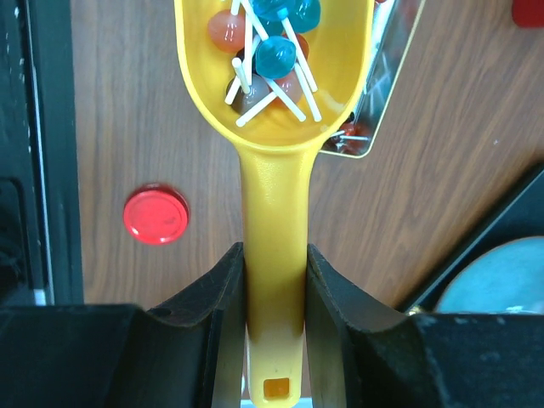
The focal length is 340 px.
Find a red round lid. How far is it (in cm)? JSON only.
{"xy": [155, 216], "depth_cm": 33.0}
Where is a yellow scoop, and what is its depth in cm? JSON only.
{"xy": [276, 146], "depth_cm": 10.2}
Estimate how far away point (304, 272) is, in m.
0.119
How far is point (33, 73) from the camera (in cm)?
26.8
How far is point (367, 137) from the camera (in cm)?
31.0
